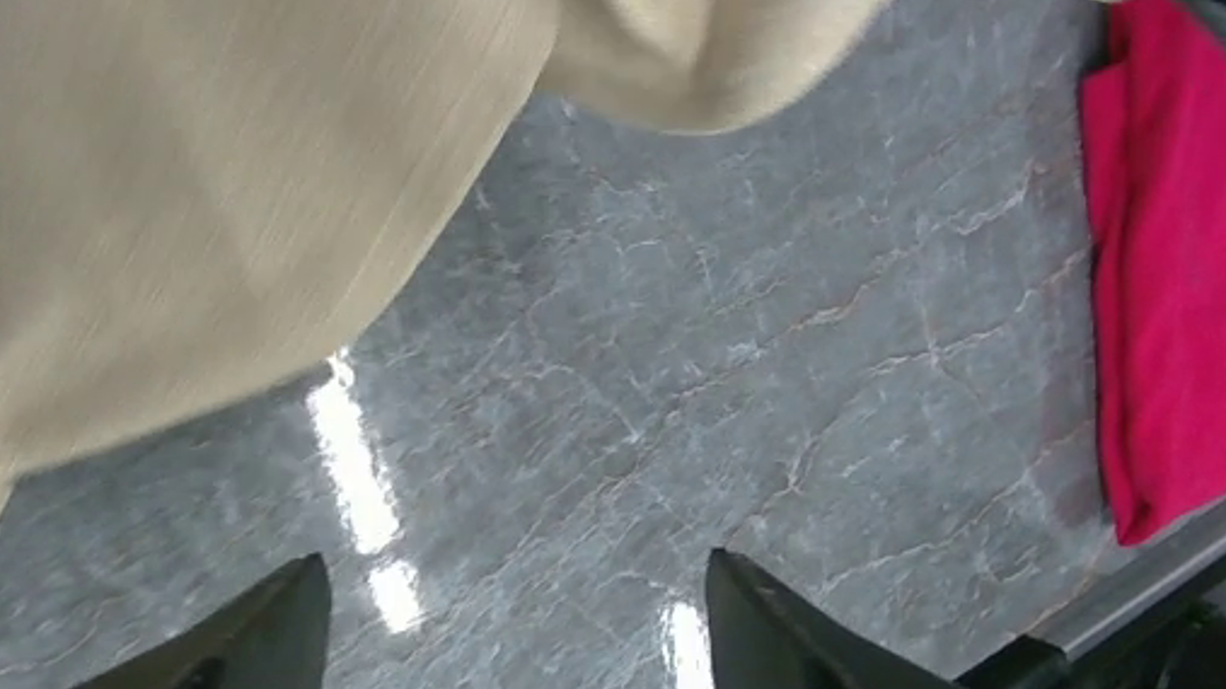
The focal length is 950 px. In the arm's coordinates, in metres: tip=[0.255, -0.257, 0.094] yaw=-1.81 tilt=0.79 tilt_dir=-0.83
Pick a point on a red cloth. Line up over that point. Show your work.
Red cloth: pixel (1181, 131)
Spot straight below the gripper: (341, 463)
Gap right in the image ≈ 0.279 m
Gap up in the image ≈ 0.083 m
Image right, in the arm's axes = (cos(yaw), sin(yaw)) = (cos(-1.81), sin(-1.81)) = (-0.237, -0.972)
Image up, in the arm's axes = (-sin(yaw), cos(yaw)) = (0.972, -0.237)
Move = gap right × image right + gap up × image up = 0.279 × (-0.237, -0.972) + 0.083 × (0.972, -0.237) = (0.015, -0.291) m
Goal = tip + move = (0.255, -0.257) + (0.015, -0.291) = (0.270, -0.548) m
Distance to move = √(0.015² + (-0.291)²) = 0.291 m
Lined up before moving (within 0.02 m)? 0.291 ≥ 0.02, so no
